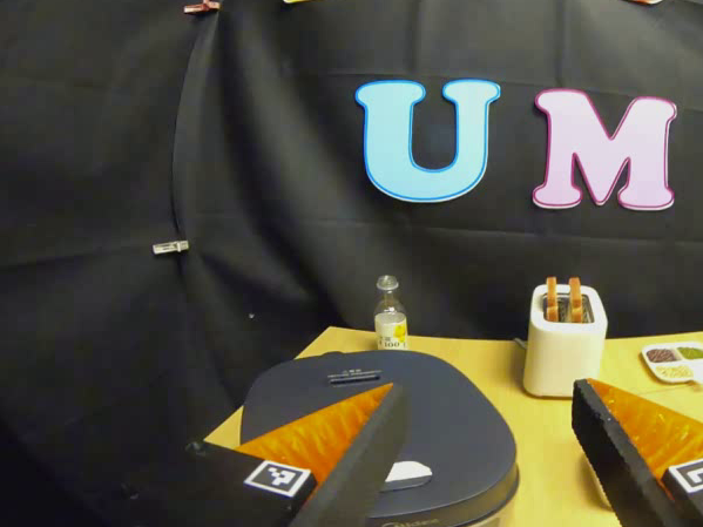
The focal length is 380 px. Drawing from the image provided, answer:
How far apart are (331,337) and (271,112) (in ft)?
2.08

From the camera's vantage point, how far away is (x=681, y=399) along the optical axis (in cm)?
40.7

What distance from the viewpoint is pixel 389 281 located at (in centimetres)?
71.4

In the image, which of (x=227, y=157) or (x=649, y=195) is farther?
(x=227, y=157)

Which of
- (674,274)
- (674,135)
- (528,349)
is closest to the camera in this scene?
(528,349)

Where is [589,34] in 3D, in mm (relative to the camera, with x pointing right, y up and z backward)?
(528, 636, -606)

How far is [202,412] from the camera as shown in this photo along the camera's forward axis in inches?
37.27

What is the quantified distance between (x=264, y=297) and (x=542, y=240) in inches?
28.63

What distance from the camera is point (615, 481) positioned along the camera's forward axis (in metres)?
0.07

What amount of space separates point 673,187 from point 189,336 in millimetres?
1336

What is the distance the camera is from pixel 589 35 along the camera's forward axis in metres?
0.61

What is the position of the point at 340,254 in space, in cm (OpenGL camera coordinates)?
(-2.6, 2.5, -91.1)

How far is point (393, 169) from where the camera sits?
2.726ft

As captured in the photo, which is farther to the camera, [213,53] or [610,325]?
[213,53]

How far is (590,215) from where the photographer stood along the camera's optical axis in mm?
712

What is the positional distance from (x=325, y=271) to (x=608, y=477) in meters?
0.86

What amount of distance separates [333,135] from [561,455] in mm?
858

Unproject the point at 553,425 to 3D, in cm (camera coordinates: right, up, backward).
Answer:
(27.3, -29.2, -45.9)

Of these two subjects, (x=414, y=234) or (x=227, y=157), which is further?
(x=227, y=157)

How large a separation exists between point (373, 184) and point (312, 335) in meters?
0.47

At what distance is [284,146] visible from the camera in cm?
88.2

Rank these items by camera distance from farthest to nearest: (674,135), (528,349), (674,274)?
(674,274) > (674,135) > (528,349)

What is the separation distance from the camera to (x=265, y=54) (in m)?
0.85
